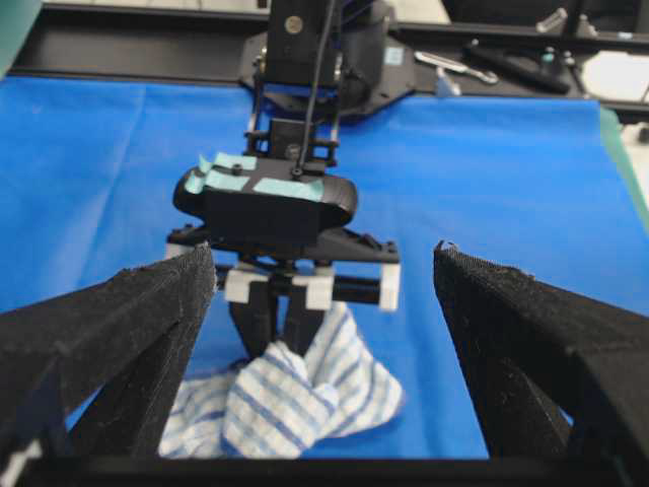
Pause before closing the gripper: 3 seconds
(1) Give me the range from the camera to the towel at (294,401).
Solution: 39 cm
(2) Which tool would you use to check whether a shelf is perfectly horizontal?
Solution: A spirit level
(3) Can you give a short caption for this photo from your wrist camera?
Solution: A black robotic gripper with pale tape on it reaches down to a crumpled cloth on a blue-covered surface.
(4) depth of point (459,54)
Solution: 87 cm
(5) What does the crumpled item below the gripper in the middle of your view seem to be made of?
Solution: It seems to be made of soft woven fabric.
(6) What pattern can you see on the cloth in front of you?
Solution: It has light and bluish-grey stripes.
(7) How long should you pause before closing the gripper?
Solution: 3 seconds
